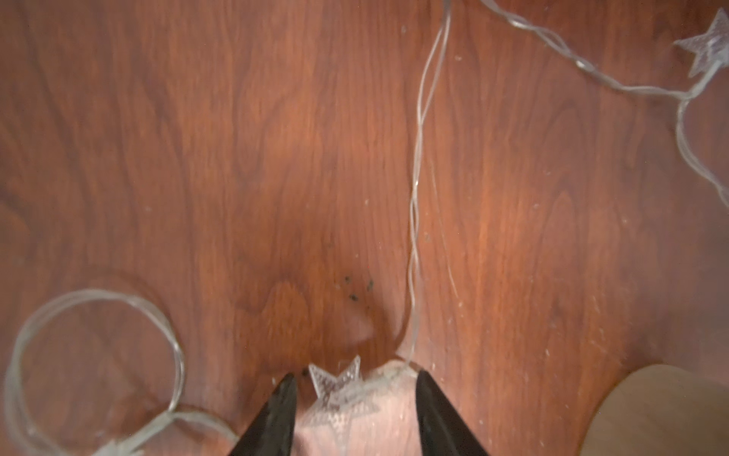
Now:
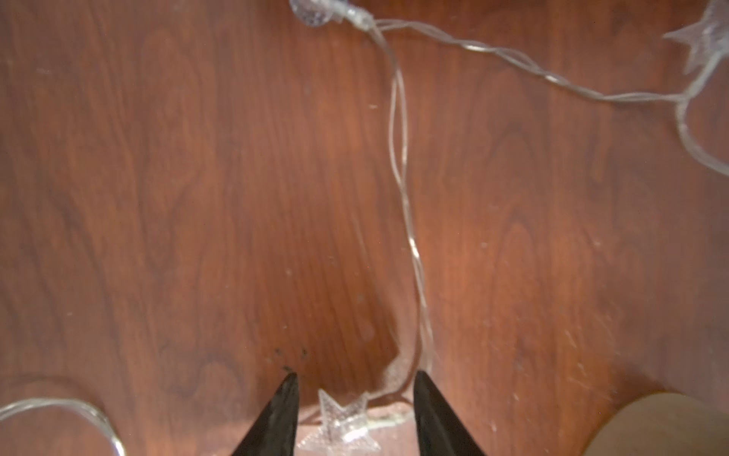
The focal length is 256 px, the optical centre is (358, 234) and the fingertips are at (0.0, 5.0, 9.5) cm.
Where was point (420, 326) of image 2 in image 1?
[476, 272]
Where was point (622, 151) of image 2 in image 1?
[651, 142]
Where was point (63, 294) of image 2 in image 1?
[143, 187]
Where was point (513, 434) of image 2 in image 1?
[542, 388]
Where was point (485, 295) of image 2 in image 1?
[532, 253]
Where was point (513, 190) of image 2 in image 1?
[564, 160]
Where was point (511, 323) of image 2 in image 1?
[550, 283]
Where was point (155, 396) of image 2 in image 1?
[223, 308]
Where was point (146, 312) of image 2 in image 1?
[225, 220]
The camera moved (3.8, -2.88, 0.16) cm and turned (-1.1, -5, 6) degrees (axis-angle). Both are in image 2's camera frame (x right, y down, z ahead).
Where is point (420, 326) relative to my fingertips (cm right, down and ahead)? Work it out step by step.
Match in image 1: (476, 272)
Lens distortion: small
With the camera's turn undone = (476, 272) rotated by (1.1, 5, -6) degrees = (507, 254)
Parallax in x = 507 - 420 = 87 px
Pixels from centre = 507 - 358 = 149 px
Depth = (focal length · move right - pixels from centre · move ahead) / parallax = (256 · 3.8 - 149 · 0.16) / 87 = (972.8 - 23.84) / 87 = 948.96 / 87 = 10.9 cm
Right of the camera ≈ 2.6 cm
Down from the camera ≈ 3.6 cm
Offset = (right, down, depth) - fingertips = (2.6, 3.6, 10.9) - (0.0, 5.0, 9.5) = (2.6, -1.4, 1.4) cm
Between the fingers? no
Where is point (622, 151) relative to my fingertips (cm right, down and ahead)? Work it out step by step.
Match in image 1: (651, 142)
Lens distortion: small
With the camera's turn undone = (651, 142) rotated by (1.1, 5, -6) degrees = (698, 90)
Parallax in x = 698 - 622 = 76 px
Pixels from centre = 698 - 358 = 340 px
Depth = (focal length · move right - pixels from centre · move ahead) / parallax = (256 · 3.8 - 340 · 0.16) / 76 = (972.8 - 54.4) / 76 = 918.4 / 76 = 12.1 cm
Right of the camera ≈ 12.5 cm
Down from the camera ≈ -3.7 cm
Offset = (right, down, depth) - fingertips = (12.5, -3.7, 12.1) - (0.0, 5.0, 9.5) = (12.5, -8.7, 2.6) cm
Between the fingers? no
